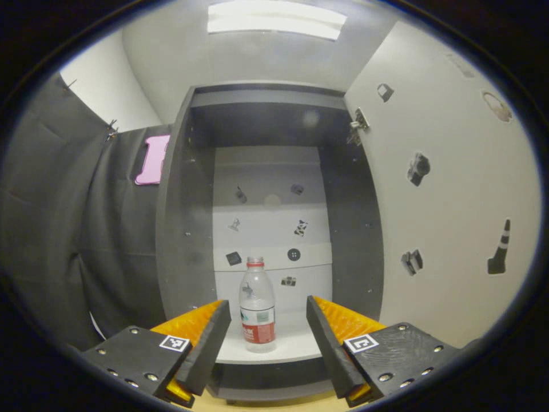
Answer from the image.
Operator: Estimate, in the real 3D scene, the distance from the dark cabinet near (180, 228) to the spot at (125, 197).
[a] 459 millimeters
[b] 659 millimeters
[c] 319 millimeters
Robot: b
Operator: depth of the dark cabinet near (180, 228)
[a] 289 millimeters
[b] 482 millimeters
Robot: a
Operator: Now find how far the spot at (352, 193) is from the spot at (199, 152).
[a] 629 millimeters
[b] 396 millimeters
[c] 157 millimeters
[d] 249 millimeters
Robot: b
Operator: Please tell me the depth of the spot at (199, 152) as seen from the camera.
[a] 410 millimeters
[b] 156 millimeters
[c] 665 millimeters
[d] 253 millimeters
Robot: a
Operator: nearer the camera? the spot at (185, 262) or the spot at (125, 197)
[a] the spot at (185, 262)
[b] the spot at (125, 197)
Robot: a
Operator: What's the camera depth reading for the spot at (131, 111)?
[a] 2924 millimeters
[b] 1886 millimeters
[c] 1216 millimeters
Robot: c
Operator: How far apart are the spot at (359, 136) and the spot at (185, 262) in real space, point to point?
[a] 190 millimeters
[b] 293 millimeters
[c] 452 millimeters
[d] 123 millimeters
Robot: c
